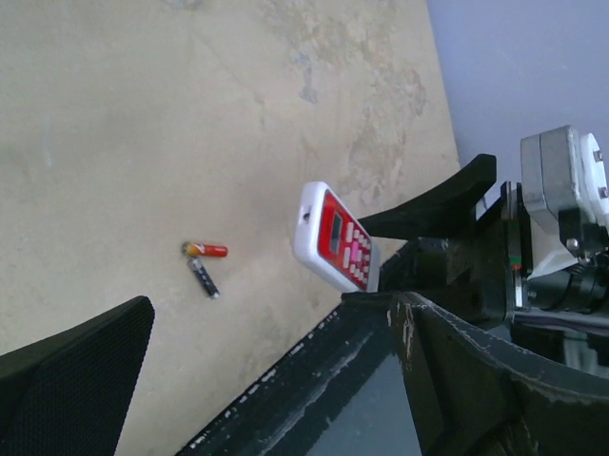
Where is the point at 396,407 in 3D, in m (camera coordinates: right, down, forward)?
(0.130, 0.254, 0.577)

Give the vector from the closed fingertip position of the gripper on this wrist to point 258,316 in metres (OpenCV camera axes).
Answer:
(-0.037, 0.064, 0.263)

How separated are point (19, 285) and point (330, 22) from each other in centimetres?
43.4

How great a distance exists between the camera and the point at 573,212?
18.1 centimetres

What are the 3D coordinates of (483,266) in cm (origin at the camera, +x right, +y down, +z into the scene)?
(11.1, 2.4, 25.5)

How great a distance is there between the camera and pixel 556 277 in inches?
9.77

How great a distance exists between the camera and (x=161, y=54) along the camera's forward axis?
1.119 feet

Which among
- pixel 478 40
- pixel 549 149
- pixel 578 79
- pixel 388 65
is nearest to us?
pixel 549 149

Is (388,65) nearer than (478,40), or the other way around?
(388,65)

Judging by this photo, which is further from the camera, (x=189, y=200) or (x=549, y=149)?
(x=189, y=200)

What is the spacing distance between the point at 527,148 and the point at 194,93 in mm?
277

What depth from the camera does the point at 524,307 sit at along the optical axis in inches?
8.86

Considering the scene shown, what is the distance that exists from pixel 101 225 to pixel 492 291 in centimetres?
27.1

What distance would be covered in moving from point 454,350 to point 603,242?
13.8 centimetres

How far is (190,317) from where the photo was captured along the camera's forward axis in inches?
14.03

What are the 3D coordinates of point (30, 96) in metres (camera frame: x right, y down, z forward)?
(-0.186, -0.089, 0.272)

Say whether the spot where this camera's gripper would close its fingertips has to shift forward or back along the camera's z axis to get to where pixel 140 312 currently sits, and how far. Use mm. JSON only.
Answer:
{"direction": "back", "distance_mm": 19}

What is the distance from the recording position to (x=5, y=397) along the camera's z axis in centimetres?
6.8

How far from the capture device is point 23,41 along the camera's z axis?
27.0 centimetres

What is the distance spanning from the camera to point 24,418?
0.240 feet

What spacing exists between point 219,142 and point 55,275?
0.587 feet

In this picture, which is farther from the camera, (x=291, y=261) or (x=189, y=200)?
(x=291, y=261)

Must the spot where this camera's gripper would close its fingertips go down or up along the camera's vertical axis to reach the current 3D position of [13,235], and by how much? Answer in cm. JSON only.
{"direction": "up", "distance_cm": 2.1}

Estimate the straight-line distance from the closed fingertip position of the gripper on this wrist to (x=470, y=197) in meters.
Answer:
0.173

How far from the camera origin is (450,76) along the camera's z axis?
750mm

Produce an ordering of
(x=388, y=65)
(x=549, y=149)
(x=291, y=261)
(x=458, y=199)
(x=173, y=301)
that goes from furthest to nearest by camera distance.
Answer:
(x=388, y=65), (x=291, y=261), (x=173, y=301), (x=458, y=199), (x=549, y=149)

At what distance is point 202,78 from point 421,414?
34.0 cm
